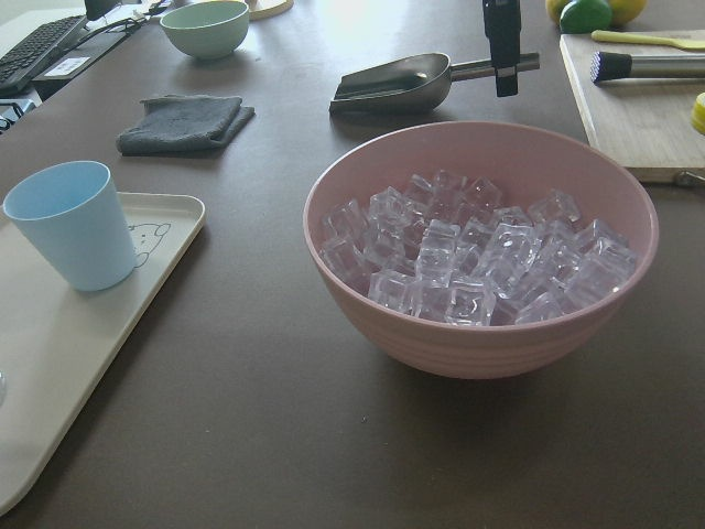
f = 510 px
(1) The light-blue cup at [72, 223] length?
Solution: roughly 10.2 cm
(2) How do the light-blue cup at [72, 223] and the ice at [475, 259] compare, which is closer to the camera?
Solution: the ice
